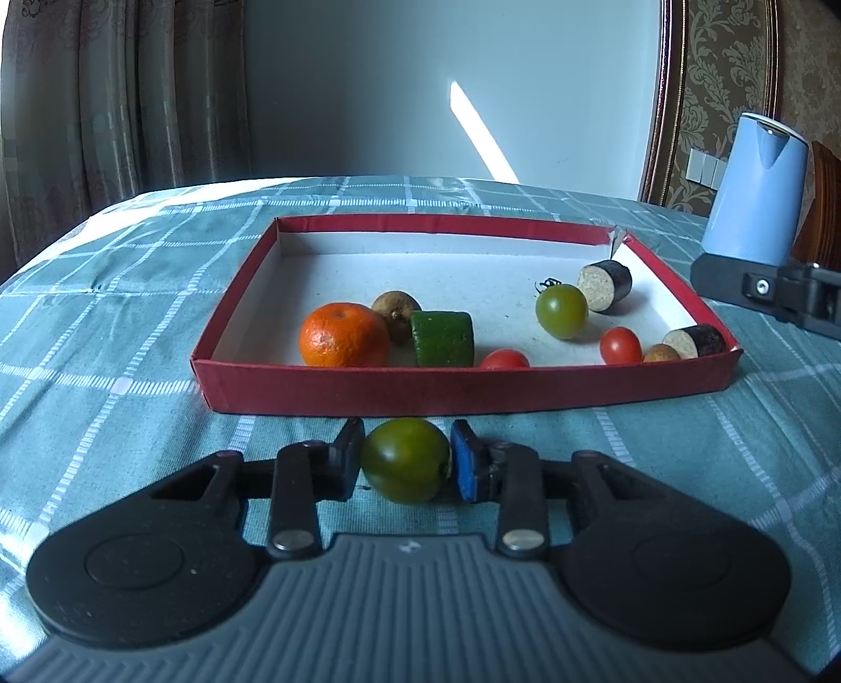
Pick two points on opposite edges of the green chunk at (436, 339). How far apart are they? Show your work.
Physical size ≈ 3.0 cm
Edge pixels: (412, 339), (474, 339)
Apparent size = 474 - 412 = 62 px
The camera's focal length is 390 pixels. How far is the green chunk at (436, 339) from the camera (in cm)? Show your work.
Distance = focal length · physical size / apparent size = 390 · 3.0 / 62 = 18.9 cm
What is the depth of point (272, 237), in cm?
29.3
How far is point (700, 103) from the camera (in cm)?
68.0
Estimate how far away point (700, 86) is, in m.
0.653
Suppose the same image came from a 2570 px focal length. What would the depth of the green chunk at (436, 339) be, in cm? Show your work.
Distance = focal length · physical size / apparent size = 2570 · 3.0 / 62 = 124.4 cm
